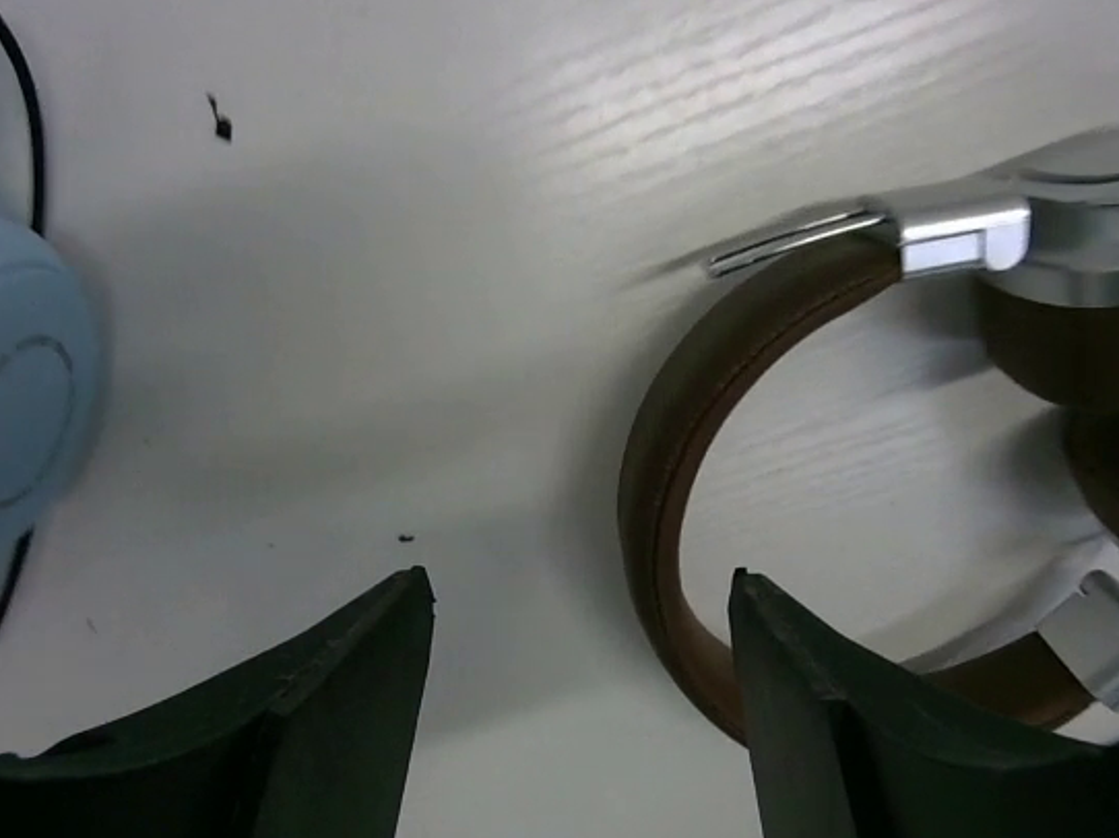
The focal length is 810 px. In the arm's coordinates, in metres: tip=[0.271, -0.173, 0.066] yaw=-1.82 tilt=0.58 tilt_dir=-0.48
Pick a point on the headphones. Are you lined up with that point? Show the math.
Headphones: pixel (1113, 242)
Going straight down, the gripper lands at: (549, 483)
Error right in the picture: about 0.098 m
Error up in the picture: about 0.060 m
Picture right, in the arm's axes = (cos(yaw), sin(yaw)) = (cos(-1.82), sin(-1.82)) = (-0.247, -0.969)
Picture up, in the arm's axes = (-sin(yaw), cos(yaw)) = (0.969, -0.247)
Move = error right * picture right + error up * picture up = 0.098 * (-0.247, -0.969) + 0.060 * (0.969, -0.247) = (0.034, -0.110) m
New position = tip + move = (0.271, -0.173) + (0.034, -0.110) = (0.305, -0.283) m
Length of the move = sqrt(0.034^2 + (-0.110)^2) = 0.115 m
Lined up (within 0.02 m)? 0.115 >= 0.02, so no
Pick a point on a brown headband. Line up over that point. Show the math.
Brown headband: pixel (820, 283)
Going straight down, the gripper lands at: (549, 483)
Error right in the picture: about 0.052 m
Error up in the picture: about 0.052 m
Picture right, in the arm's axes = (cos(yaw), sin(yaw)) = (cos(-1.82), sin(-1.82)) = (-0.247, -0.969)
Picture up, in the arm's axes = (-sin(yaw), cos(yaw)) = (0.969, -0.247)
Move = error right * picture right + error up * picture up = 0.052 * (-0.247, -0.969) + 0.052 * (0.969, -0.247) = (0.038, -0.063) m
New position = tip + move = (0.271, -0.173) + (0.038, -0.063) = (0.309, -0.236) m
Length of the move = sqrt(0.038^2 + (-0.063)^2) = 0.074 m
Already lined up (within 0.02 m)? 0.074 >= 0.02, so no
